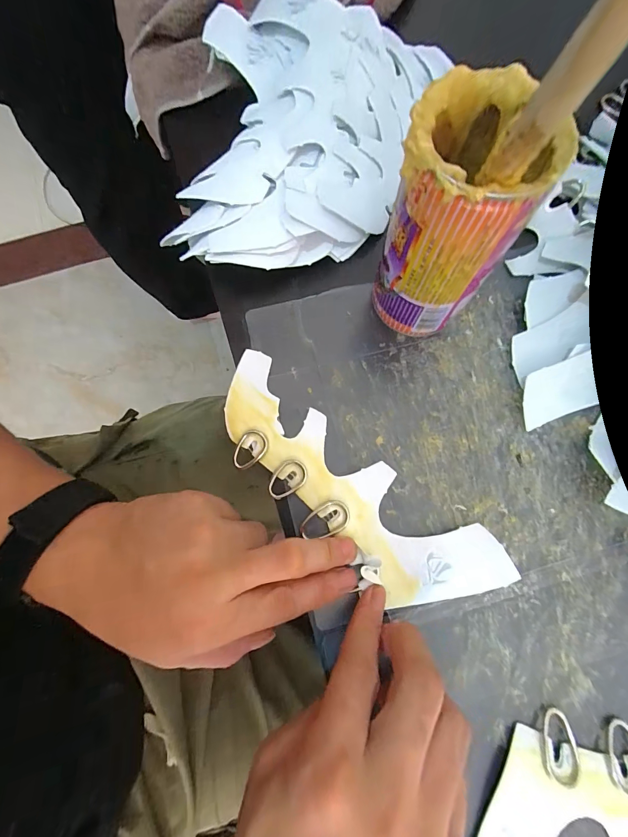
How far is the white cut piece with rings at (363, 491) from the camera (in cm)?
22.5
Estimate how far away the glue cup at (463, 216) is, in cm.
19.7
